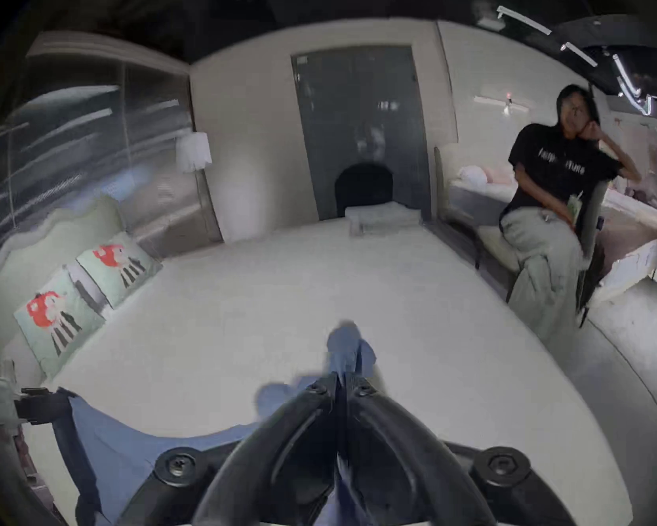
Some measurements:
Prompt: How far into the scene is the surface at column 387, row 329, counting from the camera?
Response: ~392 mm

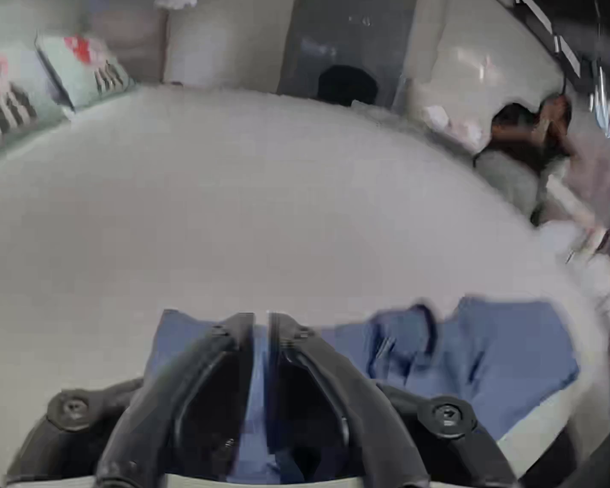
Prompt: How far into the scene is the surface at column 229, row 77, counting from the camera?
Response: ~2178 mm

